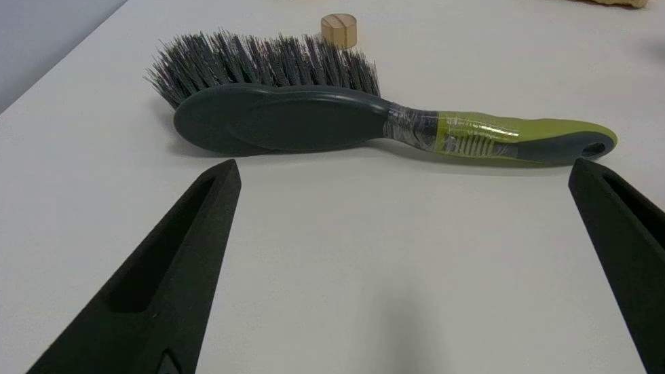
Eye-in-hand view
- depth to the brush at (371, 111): 26.9 centimeters
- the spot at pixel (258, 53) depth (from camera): 29.6 centimeters
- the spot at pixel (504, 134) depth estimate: 25.7 centimeters
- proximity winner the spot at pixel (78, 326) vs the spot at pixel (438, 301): The spot at pixel (78, 326)
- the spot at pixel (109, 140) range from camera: 31.6 centimeters
